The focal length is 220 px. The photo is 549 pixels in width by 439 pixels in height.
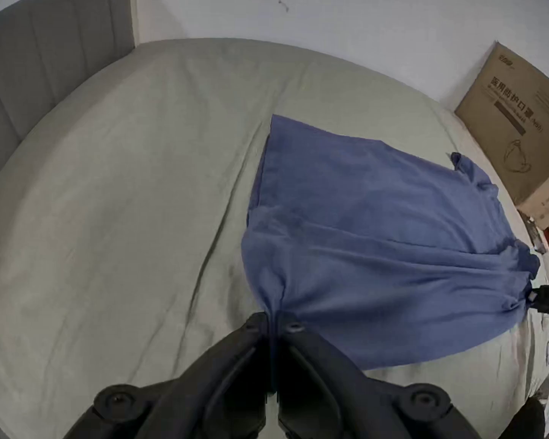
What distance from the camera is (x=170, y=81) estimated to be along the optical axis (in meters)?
0.374

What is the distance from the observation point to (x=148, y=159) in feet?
0.811

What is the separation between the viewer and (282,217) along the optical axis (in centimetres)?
22.0

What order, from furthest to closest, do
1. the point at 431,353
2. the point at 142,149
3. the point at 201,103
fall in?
the point at 201,103
the point at 142,149
the point at 431,353

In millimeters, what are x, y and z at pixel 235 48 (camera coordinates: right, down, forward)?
(-122, -548, 545)

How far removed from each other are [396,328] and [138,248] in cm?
27.3

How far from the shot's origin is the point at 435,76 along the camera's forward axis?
64.9 cm

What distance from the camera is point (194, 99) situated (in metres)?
0.336

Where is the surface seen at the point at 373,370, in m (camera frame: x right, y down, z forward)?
(0.095, 0.143, 0.158)

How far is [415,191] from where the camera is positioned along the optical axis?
292mm

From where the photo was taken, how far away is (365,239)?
8.75 inches

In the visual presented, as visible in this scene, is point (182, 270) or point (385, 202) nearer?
point (182, 270)

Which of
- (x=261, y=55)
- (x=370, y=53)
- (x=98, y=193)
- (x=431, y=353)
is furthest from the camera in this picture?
(x=370, y=53)

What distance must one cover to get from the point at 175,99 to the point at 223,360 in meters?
0.413

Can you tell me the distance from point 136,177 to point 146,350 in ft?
0.647

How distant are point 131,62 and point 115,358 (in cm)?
74.6

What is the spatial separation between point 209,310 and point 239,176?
15.5cm

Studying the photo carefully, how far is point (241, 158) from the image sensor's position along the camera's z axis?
27.0 centimetres

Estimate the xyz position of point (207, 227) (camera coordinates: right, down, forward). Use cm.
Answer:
(-6.8, 0.7, 21.2)

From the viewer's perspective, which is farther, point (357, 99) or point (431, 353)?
point (357, 99)

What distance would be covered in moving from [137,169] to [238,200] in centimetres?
14.2

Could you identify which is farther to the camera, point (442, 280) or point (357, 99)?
point (357, 99)

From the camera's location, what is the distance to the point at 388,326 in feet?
0.587
